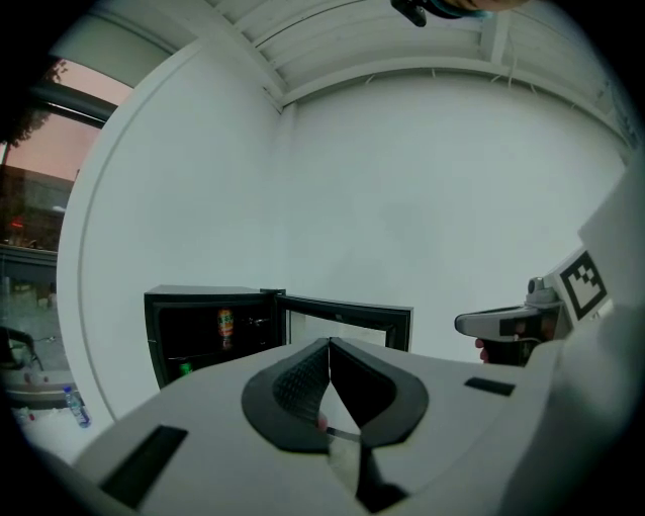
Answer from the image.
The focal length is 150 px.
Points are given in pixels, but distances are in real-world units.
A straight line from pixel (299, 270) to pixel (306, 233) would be 8.9 inches long.
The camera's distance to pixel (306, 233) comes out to 35.1 inches.
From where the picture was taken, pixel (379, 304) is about 26.8 inches away.
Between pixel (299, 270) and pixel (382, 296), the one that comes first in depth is pixel (382, 296).
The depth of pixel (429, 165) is 24.6 inches.
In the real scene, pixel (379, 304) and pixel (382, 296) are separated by 1.5 inches, point to point.
